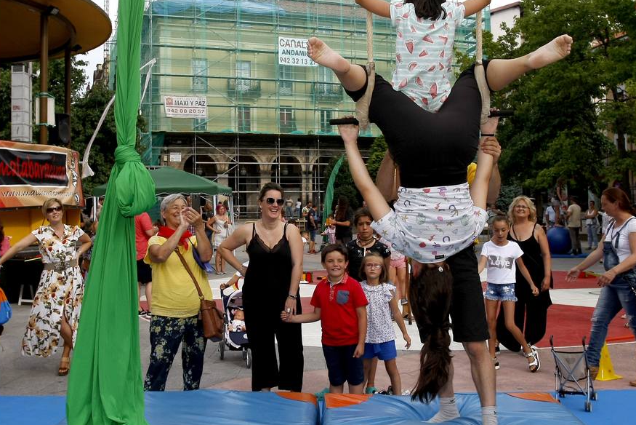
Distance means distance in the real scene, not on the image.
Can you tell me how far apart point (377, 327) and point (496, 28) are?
49.6 meters

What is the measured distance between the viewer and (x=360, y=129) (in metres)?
4.20

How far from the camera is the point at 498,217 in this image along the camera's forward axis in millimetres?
6811

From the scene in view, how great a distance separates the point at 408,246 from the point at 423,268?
0.51ft

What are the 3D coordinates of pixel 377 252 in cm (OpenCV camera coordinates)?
(60, 40, 688)

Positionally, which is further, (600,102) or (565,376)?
(600,102)

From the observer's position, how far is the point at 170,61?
34.5 metres

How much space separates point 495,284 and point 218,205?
15357 mm

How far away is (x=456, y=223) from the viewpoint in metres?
3.74

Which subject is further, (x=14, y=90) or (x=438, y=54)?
(x=14, y=90)

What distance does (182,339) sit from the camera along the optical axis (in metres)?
5.24

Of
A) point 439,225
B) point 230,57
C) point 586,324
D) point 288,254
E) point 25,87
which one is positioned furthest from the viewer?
point 230,57

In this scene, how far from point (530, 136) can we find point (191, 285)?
21363mm

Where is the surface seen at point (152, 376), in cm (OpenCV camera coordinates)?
(-122, 121, 512)

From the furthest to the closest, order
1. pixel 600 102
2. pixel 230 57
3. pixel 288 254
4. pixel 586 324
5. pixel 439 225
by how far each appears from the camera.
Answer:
pixel 230 57
pixel 600 102
pixel 586 324
pixel 288 254
pixel 439 225

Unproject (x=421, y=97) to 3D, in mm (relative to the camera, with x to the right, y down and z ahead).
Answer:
(596, -662, 3944)

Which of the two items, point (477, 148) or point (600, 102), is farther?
point (600, 102)

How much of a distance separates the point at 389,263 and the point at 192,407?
3.55 m

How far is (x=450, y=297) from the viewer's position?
3743 mm

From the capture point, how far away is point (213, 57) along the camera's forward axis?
35536 millimetres

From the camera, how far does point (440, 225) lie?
148 inches

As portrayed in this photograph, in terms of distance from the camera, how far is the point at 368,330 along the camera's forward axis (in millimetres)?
5378

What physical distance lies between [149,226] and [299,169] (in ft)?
97.4
